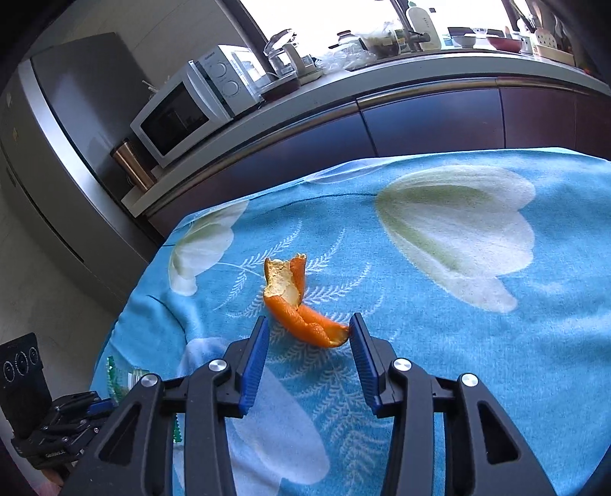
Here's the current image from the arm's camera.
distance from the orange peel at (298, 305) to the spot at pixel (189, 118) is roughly 732 mm
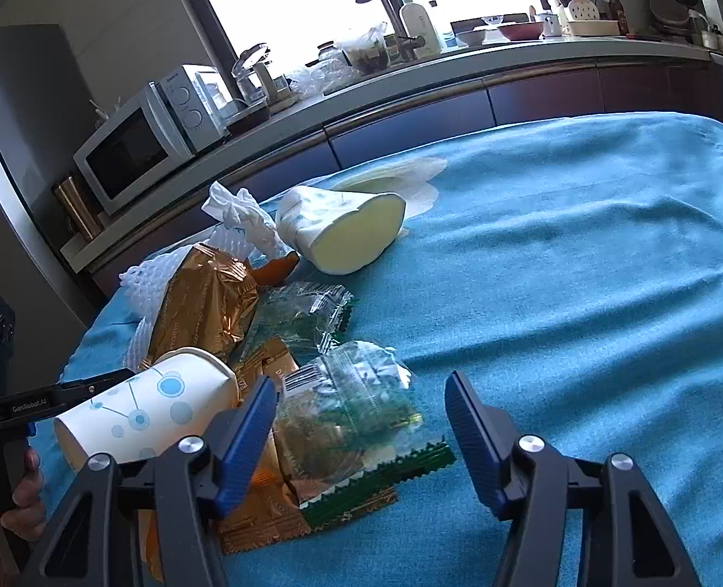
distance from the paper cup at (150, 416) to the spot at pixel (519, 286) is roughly 183 mm
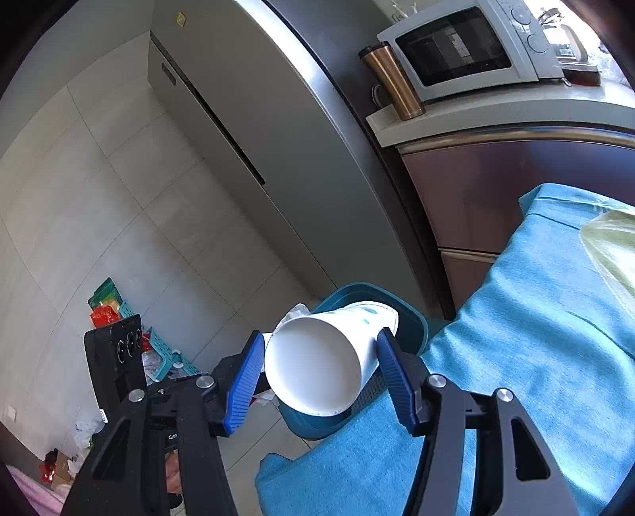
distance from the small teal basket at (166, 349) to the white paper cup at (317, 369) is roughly 1287 mm
